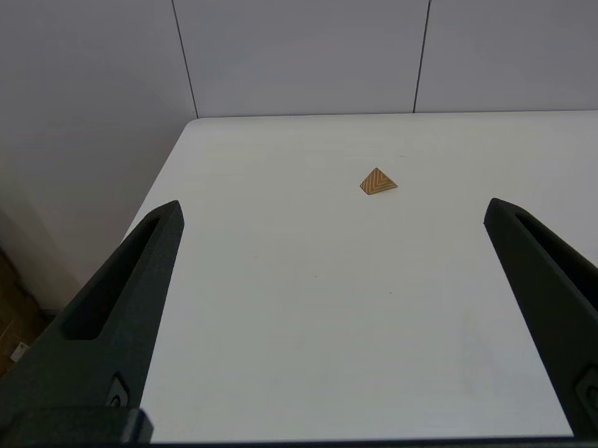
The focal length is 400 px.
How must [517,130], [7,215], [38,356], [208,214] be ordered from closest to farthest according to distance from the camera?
[38,356], [208,214], [517,130], [7,215]

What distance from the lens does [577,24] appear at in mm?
629

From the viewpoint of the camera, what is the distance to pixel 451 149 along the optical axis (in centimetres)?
62.7

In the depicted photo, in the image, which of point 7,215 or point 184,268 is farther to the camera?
point 7,215

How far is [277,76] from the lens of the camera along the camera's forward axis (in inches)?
27.39

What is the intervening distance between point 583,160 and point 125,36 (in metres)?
0.746

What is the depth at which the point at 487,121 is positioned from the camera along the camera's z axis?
27.52 inches

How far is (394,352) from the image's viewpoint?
35.7 cm

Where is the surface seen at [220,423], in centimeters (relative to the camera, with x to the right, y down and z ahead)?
(-6.2, 15.7, 31.5)

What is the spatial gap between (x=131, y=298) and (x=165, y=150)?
30.47 inches

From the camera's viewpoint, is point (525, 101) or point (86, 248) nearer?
point (525, 101)

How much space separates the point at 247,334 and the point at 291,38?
0.492 metres

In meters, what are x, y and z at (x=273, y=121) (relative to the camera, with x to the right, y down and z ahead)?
(-0.044, -0.183, 0.720)

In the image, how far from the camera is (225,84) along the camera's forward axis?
0.708 m

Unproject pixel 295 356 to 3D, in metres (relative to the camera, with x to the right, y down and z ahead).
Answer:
(-0.003, 0.119, 0.358)

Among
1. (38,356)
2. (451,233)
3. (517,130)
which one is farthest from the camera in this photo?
(517,130)

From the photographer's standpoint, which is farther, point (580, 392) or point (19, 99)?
point (19, 99)

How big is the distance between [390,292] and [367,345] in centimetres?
6.9

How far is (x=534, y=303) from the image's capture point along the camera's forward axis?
9.6 centimetres

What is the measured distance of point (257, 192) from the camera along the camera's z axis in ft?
1.821

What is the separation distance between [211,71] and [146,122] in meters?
0.169

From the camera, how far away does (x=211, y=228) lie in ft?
1.645

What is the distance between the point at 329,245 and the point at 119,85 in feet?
1.677
